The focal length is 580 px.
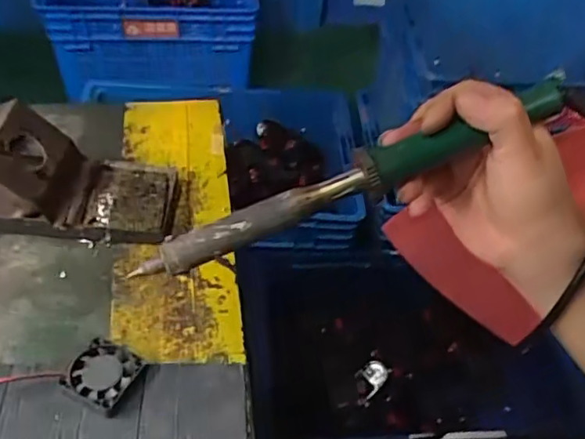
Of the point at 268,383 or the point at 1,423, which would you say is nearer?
the point at 1,423

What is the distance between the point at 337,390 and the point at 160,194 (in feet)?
2.429

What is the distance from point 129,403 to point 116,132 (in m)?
0.289

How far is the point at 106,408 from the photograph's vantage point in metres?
0.345

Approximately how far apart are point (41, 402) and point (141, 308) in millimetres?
89

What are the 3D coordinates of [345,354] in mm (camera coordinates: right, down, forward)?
(101, 257, 1096)

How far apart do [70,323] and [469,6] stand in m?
1.009

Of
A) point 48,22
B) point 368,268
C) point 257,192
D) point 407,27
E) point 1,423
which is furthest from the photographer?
point 48,22

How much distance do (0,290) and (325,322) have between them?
0.741 m

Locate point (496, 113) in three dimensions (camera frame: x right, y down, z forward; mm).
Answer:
(111, -58, 315)

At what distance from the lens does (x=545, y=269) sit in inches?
13.56

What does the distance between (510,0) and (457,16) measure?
0.216m

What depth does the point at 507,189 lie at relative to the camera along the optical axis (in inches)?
12.98

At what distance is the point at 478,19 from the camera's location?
3.788ft

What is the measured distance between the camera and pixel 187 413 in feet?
1.160

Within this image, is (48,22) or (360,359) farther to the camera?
(48,22)

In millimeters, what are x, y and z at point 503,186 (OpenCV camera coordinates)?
(122, -19, 332)

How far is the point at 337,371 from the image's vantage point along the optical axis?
109.0cm

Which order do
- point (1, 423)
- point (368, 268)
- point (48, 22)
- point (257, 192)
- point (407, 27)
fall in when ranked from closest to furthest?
point (1, 423)
point (407, 27)
point (368, 268)
point (257, 192)
point (48, 22)

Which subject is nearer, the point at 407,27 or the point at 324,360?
the point at 407,27

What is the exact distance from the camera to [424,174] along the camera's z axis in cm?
33.2

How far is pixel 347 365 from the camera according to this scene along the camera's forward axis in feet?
3.611

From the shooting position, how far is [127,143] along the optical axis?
517 millimetres
